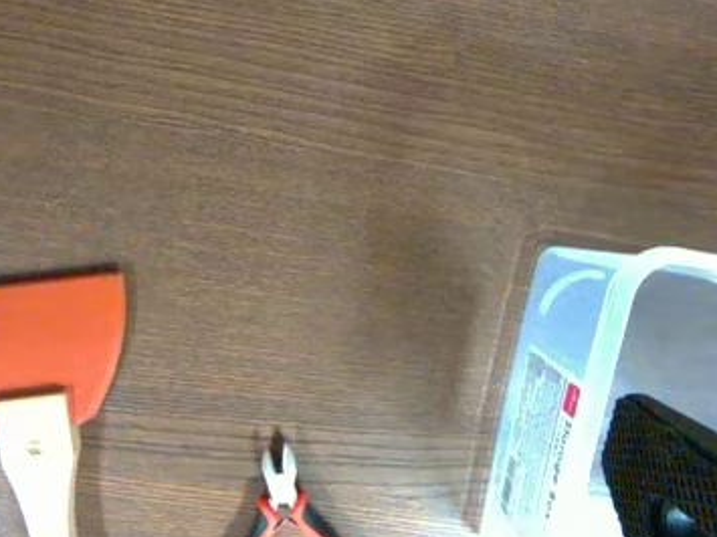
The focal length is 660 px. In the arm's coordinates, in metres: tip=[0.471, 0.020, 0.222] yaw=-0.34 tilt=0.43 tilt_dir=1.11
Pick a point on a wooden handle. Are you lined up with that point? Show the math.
Wooden handle: pixel (41, 467)
Where the gripper would land: (274, 255)
Offset right in the image ≈ -0.110 m
Offset up in the image ≈ -0.100 m
Image right, in the arm's axes = (cos(yaw), sin(yaw)) = (cos(-0.34), sin(-0.34)) = (0.943, -0.333)
Image up, in the arm's axes = (-sin(yaw), cos(yaw)) = (0.333, 0.943)
Move = offset right × image right + offset up × image up = -0.110 × (0.943, -0.333) + (-0.100) × (0.333, 0.943) = (-0.137, -0.058) m
Target = tip + move = (0.471, 0.020) + (-0.137, -0.058) = (0.334, -0.038) m
Length of the move = √((-0.137)² + (-0.058)²) = 0.149 m
Lined up (within 0.02 m)? 0.149 ≥ 0.02, so no
